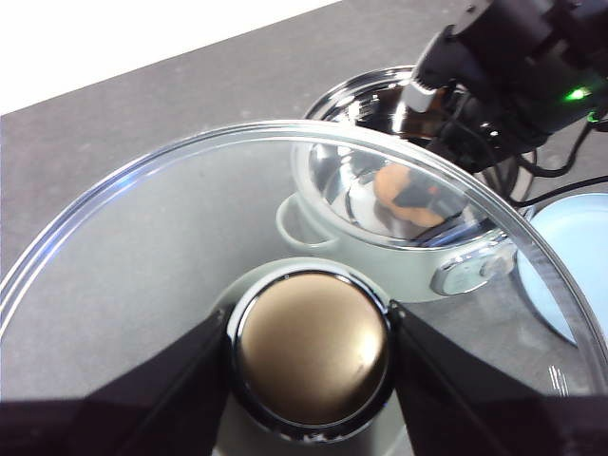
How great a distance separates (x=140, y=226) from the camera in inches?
23.14

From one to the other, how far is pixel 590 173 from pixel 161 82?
2.212 ft

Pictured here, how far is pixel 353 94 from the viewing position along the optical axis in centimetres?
48.0

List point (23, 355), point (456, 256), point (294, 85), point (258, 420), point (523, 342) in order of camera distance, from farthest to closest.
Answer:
point (294, 85) > point (23, 355) > point (523, 342) > point (456, 256) > point (258, 420)

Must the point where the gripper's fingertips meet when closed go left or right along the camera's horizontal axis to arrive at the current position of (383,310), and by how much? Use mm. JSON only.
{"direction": "right", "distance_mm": 19}

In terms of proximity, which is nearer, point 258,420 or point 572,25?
point 258,420

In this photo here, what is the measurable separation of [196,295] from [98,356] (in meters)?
0.125

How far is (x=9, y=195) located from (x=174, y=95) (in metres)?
0.295

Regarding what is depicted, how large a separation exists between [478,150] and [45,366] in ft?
1.679

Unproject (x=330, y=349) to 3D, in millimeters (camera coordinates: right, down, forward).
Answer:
(5, 29, 102)

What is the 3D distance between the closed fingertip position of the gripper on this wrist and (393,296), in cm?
32.3

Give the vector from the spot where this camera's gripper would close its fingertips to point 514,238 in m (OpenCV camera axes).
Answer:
(0.081, -0.023, 0.040)

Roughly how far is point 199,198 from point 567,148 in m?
0.500

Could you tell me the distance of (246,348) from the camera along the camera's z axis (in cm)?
10.3

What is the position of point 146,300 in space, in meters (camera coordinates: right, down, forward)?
(-0.200, 0.088, 0.526)

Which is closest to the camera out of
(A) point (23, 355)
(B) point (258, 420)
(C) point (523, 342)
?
(B) point (258, 420)

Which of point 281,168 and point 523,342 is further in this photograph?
point 281,168

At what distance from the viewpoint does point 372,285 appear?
11.1 cm

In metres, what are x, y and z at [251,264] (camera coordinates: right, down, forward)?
(-0.074, 0.045, 0.536)

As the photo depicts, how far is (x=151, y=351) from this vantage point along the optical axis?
491 mm

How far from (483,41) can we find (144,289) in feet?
1.484

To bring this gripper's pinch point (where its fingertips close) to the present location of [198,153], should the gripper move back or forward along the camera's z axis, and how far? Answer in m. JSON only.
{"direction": "forward", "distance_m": 0.053}

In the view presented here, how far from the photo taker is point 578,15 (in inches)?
9.59

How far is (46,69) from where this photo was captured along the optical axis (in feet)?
2.378

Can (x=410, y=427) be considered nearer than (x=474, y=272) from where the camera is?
Yes

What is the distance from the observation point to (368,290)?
0.109m

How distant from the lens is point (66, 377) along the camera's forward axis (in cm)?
48.6
